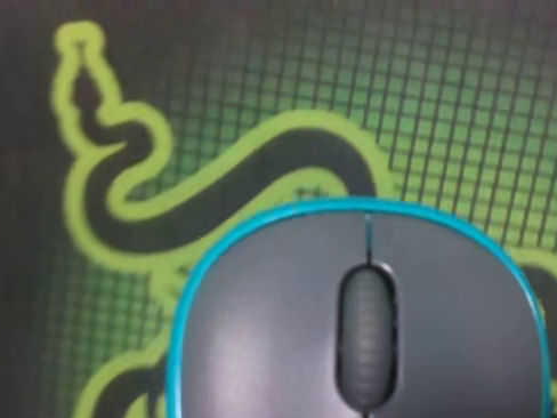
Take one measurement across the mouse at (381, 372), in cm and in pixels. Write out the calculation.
Actual size ~ 5.7 cm
Opposite edges: (167, 372), (549, 372)
Size in pixels = 549 - 167 = 382 px
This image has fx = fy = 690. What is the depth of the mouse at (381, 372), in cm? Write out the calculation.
Depth = focal length * actual size / size in pixels = 690 * 5.7 / 382 = 10.3 cm
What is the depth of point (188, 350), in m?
0.10
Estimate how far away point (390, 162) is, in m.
0.14
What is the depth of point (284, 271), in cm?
10.5
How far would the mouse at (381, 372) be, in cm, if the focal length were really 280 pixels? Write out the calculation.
Depth = focal length * actual size / size in pixels = 280 * 5.7 / 382 = 4.2 cm
